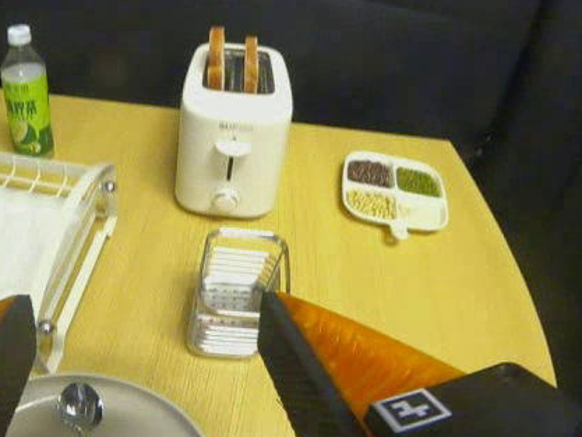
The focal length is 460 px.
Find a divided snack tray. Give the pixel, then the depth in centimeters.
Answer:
[394, 189], 60.9 centimeters

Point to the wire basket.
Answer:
[236, 291]

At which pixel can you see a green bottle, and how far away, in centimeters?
(27, 95), 45.9 centimeters

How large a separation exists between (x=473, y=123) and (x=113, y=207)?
0.803 meters

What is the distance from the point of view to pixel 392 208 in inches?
22.78

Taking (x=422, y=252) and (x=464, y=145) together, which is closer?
(x=422, y=252)

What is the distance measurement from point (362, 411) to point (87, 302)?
1.215 ft

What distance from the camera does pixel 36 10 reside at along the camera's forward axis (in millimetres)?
610

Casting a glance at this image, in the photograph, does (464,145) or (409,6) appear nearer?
(409,6)

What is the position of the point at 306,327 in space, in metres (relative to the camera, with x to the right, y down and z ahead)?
(0.006, 0.038, 0.136)

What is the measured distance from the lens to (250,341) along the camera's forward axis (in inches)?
14.43

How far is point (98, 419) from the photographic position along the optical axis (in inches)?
12.23

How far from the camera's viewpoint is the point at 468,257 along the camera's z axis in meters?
0.552

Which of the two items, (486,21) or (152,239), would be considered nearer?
(152,239)

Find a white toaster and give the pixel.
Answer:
[233,133]

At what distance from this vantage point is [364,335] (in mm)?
129

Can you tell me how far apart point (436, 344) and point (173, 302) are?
0.269 meters

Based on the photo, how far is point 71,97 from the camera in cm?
68.2

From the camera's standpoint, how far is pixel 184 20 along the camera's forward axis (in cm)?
67.9

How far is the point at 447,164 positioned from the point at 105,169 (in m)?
0.528

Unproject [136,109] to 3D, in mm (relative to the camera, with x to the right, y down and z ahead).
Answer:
(-247, -200, 686)
